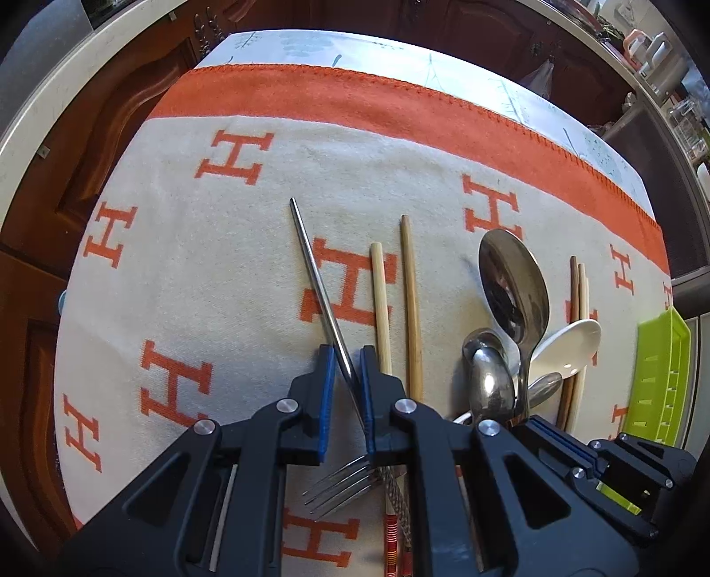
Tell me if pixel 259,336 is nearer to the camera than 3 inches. Nope
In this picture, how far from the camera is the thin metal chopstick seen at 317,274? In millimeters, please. Roughly 135 millimeters
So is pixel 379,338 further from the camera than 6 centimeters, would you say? Yep
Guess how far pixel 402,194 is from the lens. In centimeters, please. Roughly 15.2 centimeters
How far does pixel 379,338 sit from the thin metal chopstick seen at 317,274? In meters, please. Roughly 0.043 meters
